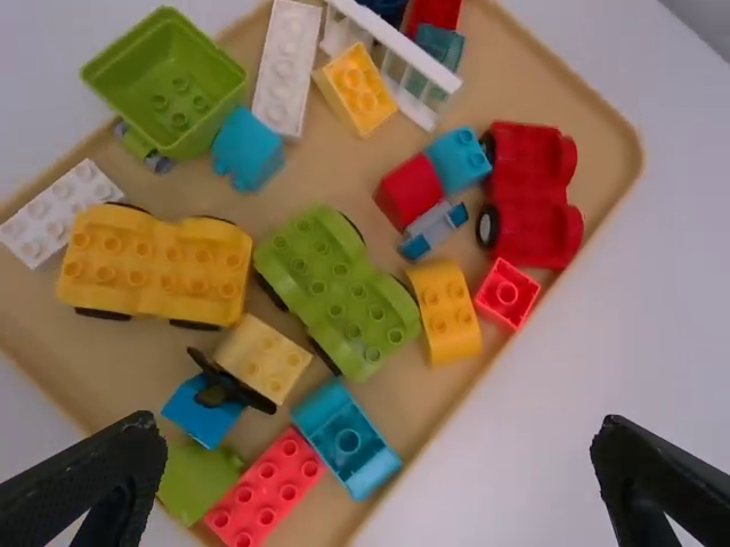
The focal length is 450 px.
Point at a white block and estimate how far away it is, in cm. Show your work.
Location: (37, 233)
Endpoints: (13, 251), (106, 176)
Apparent span = √((106 − 13)² + (251 − 176)²) = 119 px
Physical span ≈ 6.4 cm
Depth = focal length × physical span / apparent span = 450 × 6.4 / 119 = 24.2 cm
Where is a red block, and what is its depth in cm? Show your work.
Location: (288, 470)
Endpoints: (245, 472), (288, 512)
Apparent span = √((288 − 245)² + (512 − 472)²) = 59 px
Physical span ≈ 3.1 cm
Depth = focal length × physical span / apparent span = 450 × 3.1 / 59 = 23.6 cm
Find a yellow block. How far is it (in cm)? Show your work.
Location: (439, 284)
Endpoints: (432, 262), (458, 358)
Apparent span = √((458 − 432)² + (358 − 262)²) = 99 px
Physical span ≈ 5.9 cm
Depth = focal length × physical span / apparent span = 450 × 5.9 / 99 = 26.8 cm
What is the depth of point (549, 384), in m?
0.284
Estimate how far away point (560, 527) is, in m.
0.269
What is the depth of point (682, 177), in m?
0.329
